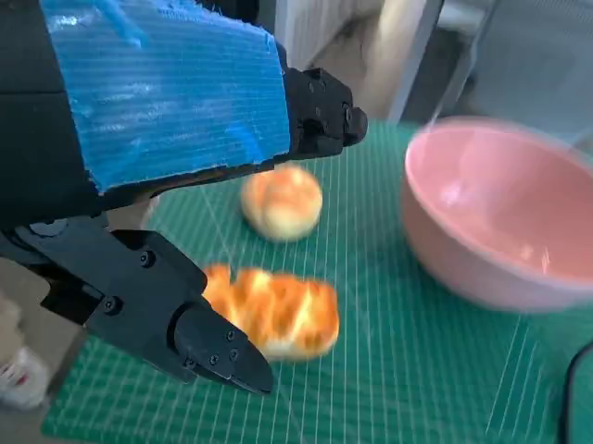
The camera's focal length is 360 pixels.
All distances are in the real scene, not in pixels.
<question>How far off is the spot at (157, 388) from the spot at (326, 342)? Round it.</question>
<answer>12 centimetres or so.</answer>
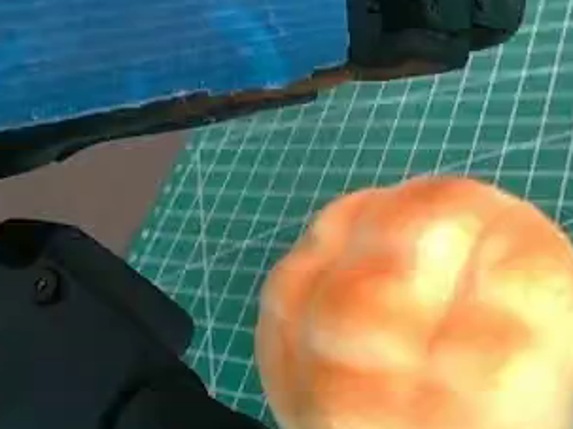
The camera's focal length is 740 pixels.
<question>How far off is the spot at (260, 231) from the spot at (399, 154)? Round it.</question>
<answer>5 centimetres or so.</answer>
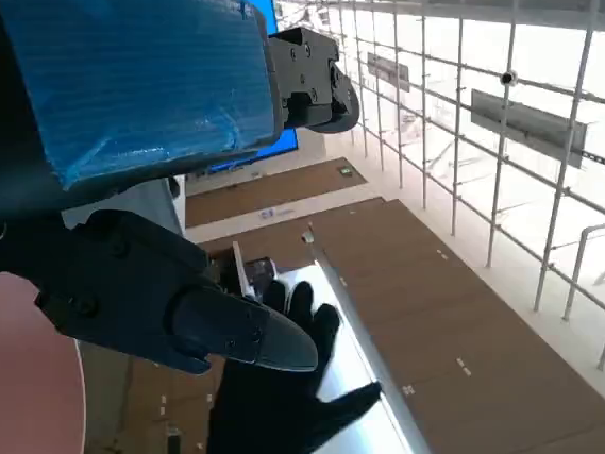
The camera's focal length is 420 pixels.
<question>How far off is the spot at (536, 353) from the spot at (329, 194)? Round it.</question>
<answer>250 centimetres or so.</answer>
